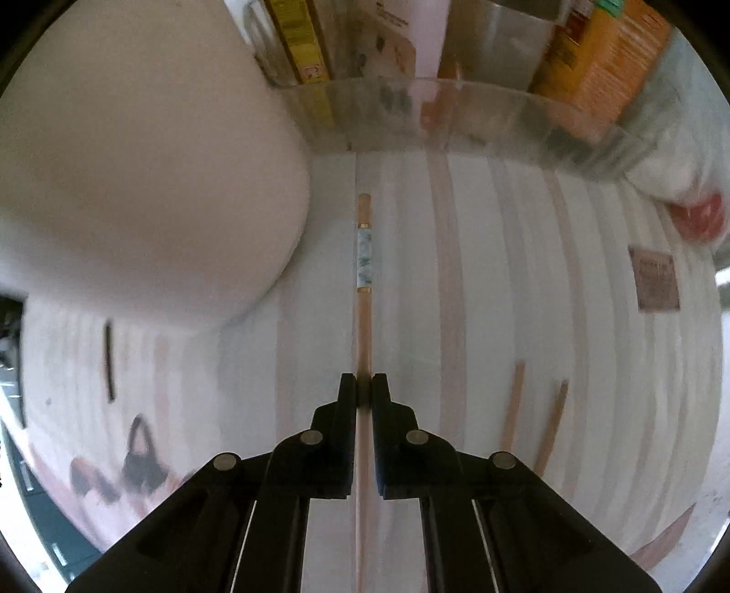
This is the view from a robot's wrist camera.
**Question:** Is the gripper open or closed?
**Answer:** The gripper is closed on a thin stick.

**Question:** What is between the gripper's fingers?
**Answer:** A thin wooden stick is between the gripper's fingers.

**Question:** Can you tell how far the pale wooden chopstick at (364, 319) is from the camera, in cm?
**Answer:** 12.5 cm

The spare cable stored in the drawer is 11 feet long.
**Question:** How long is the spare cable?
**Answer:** The spare cable is 11 feet long.

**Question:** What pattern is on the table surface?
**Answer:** The table surface has lengthwise stripes.

